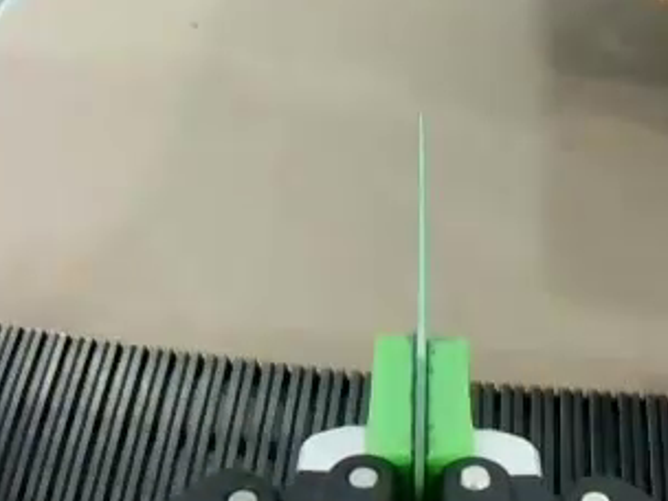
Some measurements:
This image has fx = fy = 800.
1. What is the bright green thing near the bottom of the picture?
It looks like a pair of green pads on the gripper's jaws, pressed close together.
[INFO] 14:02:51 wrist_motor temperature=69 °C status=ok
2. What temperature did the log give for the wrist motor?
69 °C
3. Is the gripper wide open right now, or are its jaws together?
Closed, or very nearly
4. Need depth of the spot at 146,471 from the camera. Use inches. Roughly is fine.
15 inches
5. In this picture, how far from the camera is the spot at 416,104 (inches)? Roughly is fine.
22 inches
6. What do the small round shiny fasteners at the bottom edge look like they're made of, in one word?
Metal
